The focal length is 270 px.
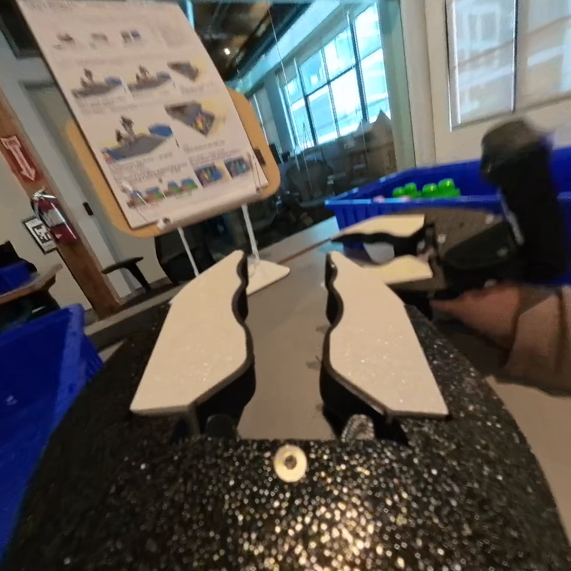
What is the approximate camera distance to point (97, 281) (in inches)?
88.24

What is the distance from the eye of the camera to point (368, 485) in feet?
0.159

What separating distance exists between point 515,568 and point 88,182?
409.5 centimetres

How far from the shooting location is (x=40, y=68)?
2.668 m

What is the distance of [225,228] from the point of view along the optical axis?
4.507 meters

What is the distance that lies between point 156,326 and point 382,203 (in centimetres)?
42.9

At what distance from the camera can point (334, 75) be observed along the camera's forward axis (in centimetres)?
476.9

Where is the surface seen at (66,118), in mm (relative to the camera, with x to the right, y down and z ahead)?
(-2395, -1834, 2901)

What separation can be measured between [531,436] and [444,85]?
4.692m

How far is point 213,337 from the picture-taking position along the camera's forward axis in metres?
0.081

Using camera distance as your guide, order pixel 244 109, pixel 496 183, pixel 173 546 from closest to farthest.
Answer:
pixel 173 546 < pixel 496 183 < pixel 244 109

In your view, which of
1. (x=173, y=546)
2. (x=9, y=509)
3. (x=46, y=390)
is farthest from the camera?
(x=46, y=390)

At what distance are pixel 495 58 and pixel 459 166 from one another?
401.8cm

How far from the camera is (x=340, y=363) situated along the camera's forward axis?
0.243 feet

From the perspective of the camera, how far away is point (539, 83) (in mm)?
2835

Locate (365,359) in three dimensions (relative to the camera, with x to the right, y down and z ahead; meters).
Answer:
(0.022, 0.020, 0.075)

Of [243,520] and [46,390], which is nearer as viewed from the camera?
[243,520]

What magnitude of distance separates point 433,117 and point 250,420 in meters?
4.773

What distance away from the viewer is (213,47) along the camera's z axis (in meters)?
4.497

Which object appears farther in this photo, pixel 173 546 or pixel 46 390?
pixel 46 390

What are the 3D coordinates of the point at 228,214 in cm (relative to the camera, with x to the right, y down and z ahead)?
(-82.9, -103.4, 388.4)

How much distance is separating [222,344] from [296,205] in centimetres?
376.1

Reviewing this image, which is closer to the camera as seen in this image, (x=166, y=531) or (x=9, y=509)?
(x=166, y=531)
